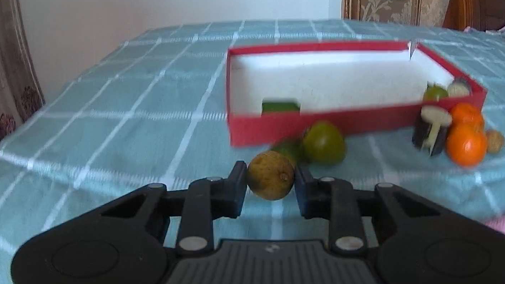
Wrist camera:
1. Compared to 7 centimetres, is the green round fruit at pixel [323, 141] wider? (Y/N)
N.
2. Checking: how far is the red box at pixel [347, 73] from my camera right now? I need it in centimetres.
36.9 centimetres.
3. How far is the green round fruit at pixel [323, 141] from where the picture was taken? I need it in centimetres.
20.0 centimetres.
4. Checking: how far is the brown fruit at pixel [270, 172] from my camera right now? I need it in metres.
0.133 metres.
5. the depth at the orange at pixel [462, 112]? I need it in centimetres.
22.1 centimetres.
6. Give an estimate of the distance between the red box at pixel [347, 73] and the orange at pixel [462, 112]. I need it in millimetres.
179 millimetres.
